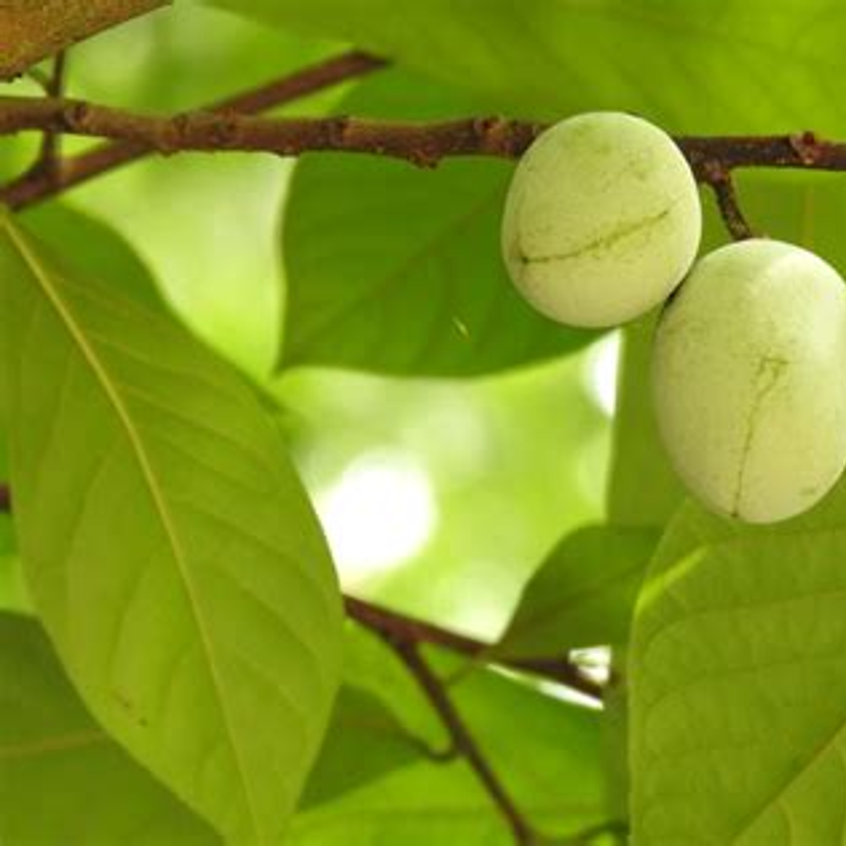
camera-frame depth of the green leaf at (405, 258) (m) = 1.129
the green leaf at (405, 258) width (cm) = 9.0
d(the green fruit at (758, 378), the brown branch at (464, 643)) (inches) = 12.7
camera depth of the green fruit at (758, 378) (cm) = 75.3
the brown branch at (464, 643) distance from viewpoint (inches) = 41.6
